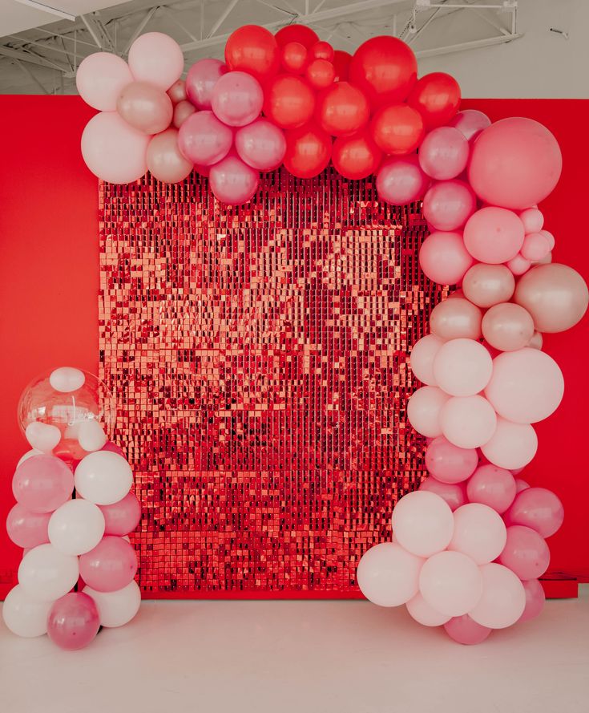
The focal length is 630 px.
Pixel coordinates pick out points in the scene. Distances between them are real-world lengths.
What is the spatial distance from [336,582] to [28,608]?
1435 millimetres

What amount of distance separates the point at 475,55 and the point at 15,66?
5.86m

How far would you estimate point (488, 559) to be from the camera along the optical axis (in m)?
2.58

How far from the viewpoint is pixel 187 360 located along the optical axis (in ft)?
10.3

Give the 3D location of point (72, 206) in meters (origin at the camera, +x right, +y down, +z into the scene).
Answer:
(-1.13, -0.76, 3.17)

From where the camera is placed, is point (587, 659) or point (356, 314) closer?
point (587, 659)

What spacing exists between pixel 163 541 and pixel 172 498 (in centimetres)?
22

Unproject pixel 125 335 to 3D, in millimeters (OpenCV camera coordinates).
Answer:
(-847, -104, 3135)

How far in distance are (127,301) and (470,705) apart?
229cm

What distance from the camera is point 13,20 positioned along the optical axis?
3.59 m

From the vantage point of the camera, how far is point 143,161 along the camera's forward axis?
2830mm

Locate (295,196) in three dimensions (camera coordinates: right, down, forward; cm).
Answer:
(0, -80, 314)

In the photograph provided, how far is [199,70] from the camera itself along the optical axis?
2.72 m

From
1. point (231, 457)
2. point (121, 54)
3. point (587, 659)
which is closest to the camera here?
point (587, 659)

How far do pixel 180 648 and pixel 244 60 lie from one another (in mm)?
2463

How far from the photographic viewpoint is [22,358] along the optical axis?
318cm

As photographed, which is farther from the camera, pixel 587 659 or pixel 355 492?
pixel 355 492

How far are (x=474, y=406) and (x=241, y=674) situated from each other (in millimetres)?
1398

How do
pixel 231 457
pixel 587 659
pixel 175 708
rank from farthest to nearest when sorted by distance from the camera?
pixel 231 457 > pixel 587 659 > pixel 175 708

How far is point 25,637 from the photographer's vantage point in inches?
105

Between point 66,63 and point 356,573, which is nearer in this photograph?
point 356,573

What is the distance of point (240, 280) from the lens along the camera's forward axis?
3148 mm

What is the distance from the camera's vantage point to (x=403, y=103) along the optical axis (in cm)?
276
